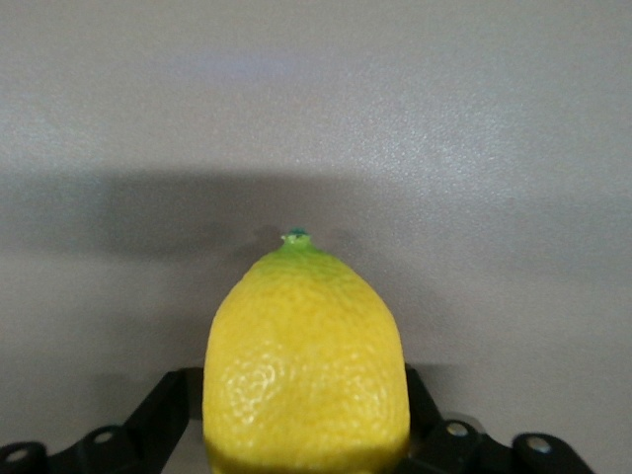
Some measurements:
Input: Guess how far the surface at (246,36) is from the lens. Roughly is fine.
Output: about 13cm
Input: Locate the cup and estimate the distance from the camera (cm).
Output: not in this picture
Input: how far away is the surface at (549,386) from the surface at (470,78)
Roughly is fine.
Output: about 12cm
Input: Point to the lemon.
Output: (307,365)
